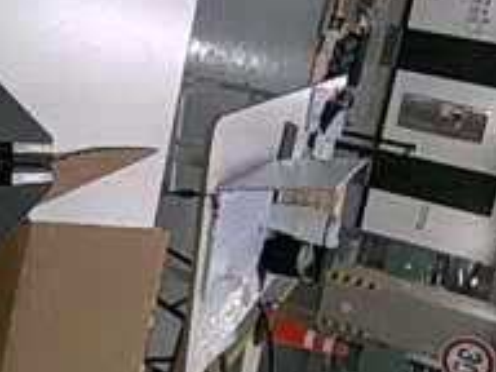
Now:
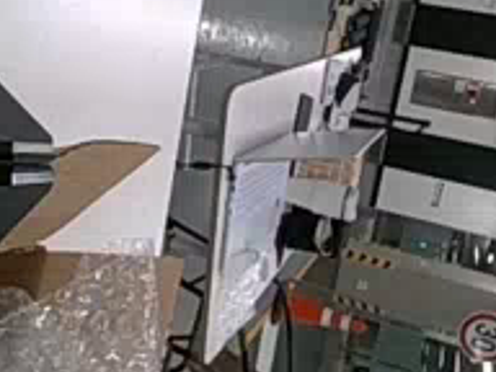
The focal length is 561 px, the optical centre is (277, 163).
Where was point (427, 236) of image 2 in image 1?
[412, 258]
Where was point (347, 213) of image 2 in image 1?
[329, 239]
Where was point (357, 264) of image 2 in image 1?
[342, 285]
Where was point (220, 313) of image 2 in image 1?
[202, 339]
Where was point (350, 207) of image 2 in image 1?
[332, 234]
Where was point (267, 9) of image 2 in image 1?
[256, 32]
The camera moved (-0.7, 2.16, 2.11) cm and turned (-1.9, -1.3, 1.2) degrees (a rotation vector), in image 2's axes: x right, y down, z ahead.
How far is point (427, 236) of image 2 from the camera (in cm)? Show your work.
Same point in image 1: (412, 258)
Lens distortion: small
Without the rotation = (412, 258) rotated by (1.9, 1.3, -1.2) degrees = (427, 236)
Disparity in x = 427 - 427 = 0 px, too small to triangulate
Depth ≈ 975.0 cm
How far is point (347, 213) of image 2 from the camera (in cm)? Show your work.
Same point in image 1: (329, 239)
Lens distortion: small
Without the rotation = (329, 239) rotated by (1.9, 1.3, -1.2) degrees = (343, 219)
Disparity in y = 219 - 213 = 6 px, too small to triangulate
Depth ≈ 145.8 cm
